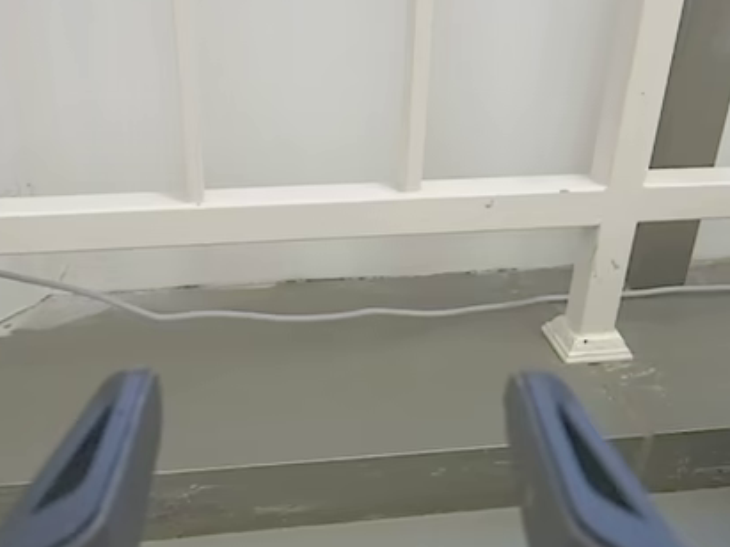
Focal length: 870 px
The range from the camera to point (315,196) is 762 millimeters.
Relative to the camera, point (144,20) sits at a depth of 890 millimeters.
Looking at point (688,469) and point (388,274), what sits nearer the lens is point (688,469).
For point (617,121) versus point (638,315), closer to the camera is point (617,121).
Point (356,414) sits 782 millimeters from the camera.
